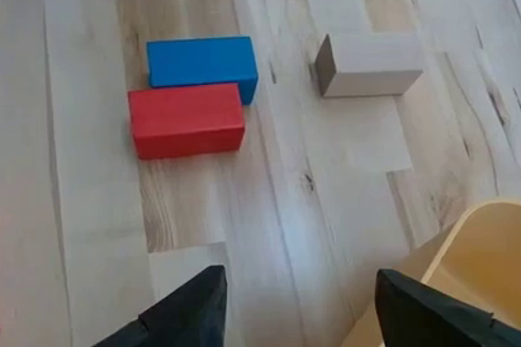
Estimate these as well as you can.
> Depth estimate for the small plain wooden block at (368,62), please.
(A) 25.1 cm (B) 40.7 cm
(A)
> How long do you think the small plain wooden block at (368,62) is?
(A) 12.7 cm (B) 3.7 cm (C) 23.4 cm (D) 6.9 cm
(D)
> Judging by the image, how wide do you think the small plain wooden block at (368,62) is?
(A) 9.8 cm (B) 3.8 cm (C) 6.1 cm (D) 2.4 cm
(B)
